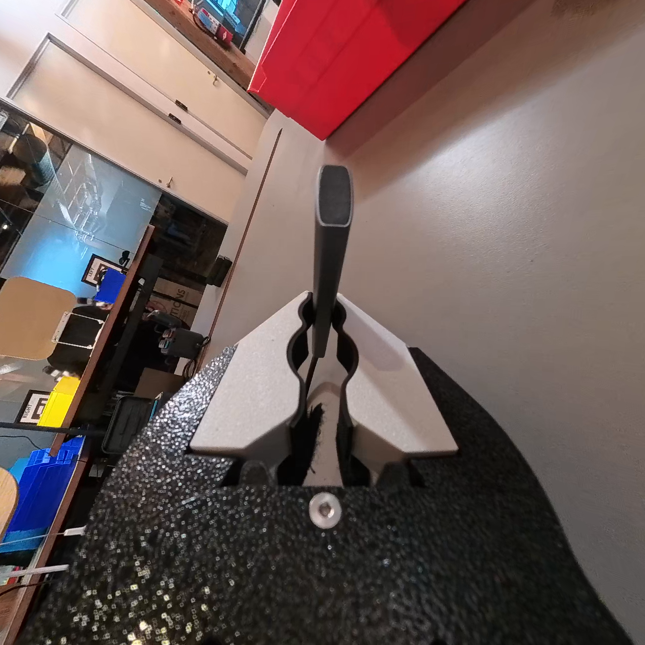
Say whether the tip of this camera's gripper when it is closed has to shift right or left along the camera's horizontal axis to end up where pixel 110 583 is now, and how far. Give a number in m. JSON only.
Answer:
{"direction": "left", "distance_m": 0.033}

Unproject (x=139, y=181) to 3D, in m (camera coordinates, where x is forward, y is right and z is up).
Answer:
(3.429, -2.322, 1.786)

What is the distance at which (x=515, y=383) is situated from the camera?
110 mm

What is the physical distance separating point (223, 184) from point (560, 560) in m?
4.80

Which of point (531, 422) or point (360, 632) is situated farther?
point (531, 422)

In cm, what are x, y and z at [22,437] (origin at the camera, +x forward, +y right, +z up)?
(261.8, -290.3, -111.0)

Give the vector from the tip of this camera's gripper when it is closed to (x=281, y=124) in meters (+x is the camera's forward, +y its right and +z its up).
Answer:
(0.432, -0.088, 0.413)

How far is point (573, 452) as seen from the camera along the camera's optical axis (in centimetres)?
9.1

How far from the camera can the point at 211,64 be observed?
3.97 m

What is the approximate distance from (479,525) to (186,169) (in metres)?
4.70

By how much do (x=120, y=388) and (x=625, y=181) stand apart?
85.45 inches

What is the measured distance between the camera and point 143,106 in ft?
11.39

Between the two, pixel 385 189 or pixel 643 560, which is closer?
pixel 643 560

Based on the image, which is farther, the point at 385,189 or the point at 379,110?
the point at 379,110

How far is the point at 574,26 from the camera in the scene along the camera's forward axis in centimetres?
14.1

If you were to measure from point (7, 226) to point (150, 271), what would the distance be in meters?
2.61

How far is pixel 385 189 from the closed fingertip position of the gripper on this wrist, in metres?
0.13

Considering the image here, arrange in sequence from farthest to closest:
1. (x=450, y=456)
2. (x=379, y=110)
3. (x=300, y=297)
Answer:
(x=379, y=110) → (x=300, y=297) → (x=450, y=456)

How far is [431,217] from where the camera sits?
0.17 m

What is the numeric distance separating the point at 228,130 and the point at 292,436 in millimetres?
5207

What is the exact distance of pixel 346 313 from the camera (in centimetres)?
11.5

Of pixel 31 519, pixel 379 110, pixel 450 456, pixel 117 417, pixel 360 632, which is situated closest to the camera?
pixel 360 632

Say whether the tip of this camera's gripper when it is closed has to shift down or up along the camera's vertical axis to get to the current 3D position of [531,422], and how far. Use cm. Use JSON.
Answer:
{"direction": "down", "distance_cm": 5.3}

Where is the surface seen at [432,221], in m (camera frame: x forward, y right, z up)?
(0.172, 0.070, 0.064)

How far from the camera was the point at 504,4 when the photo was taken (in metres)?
0.19

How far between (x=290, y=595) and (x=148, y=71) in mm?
5256

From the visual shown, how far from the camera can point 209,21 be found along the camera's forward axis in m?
2.58
